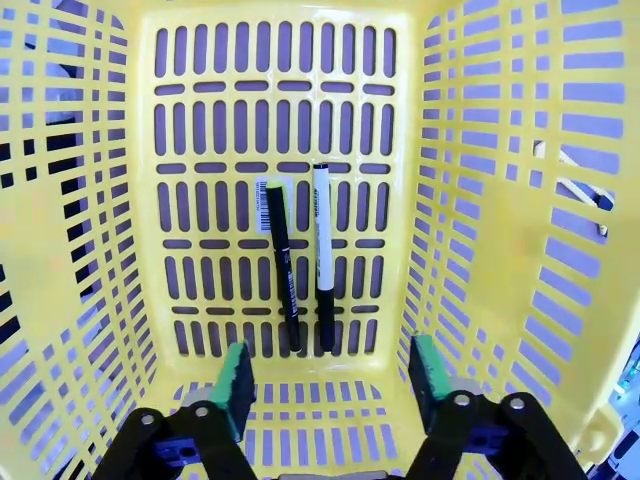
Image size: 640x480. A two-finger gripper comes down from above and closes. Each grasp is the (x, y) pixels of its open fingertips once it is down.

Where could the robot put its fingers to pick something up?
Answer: [[267, 286], [303, 281]]

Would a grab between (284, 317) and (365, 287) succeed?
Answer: No

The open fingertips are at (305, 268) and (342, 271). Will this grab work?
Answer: Yes

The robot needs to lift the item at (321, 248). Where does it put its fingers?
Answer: [[302, 268], [344, 264]]

